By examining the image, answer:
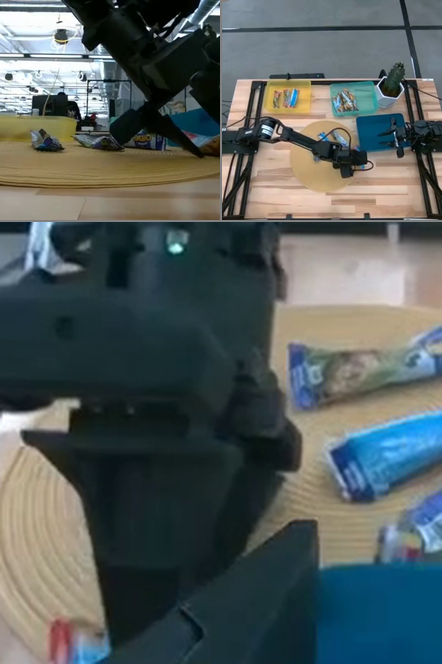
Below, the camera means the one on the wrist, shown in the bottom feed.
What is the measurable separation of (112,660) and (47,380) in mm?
126

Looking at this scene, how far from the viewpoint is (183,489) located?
0.21 m

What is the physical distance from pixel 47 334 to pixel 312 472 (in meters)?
0.20

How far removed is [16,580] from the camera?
0.32 m

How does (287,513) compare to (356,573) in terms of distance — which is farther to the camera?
(287,513)

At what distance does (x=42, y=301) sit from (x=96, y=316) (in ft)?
0.04

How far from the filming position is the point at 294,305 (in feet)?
1.80

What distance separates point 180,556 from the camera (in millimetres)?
217

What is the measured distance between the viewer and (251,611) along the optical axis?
0.07 metres

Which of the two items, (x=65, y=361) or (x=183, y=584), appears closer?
(x=65, y=361)

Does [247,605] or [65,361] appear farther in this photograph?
[65,361]

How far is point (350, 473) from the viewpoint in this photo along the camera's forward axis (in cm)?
33.8

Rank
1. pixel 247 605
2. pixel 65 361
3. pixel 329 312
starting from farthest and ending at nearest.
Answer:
pixel 329 312, pixel 65 361, pixel 247 605

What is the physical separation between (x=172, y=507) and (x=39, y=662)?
0.11 metres

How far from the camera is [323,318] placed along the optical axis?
0.52 meters

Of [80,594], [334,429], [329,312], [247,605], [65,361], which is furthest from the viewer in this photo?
[329,312]

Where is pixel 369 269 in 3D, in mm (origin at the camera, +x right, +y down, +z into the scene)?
(131, -152, 613)

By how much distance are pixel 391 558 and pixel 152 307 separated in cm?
13.8

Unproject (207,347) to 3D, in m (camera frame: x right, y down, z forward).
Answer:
(-0.002, -0.024, 0.183)

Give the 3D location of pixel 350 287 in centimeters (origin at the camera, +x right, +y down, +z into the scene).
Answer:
(10.7, -12.8, 58.0)

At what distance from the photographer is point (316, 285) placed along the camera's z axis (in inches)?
23.28

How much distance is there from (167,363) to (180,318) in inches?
0.46

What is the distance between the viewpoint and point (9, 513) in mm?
363
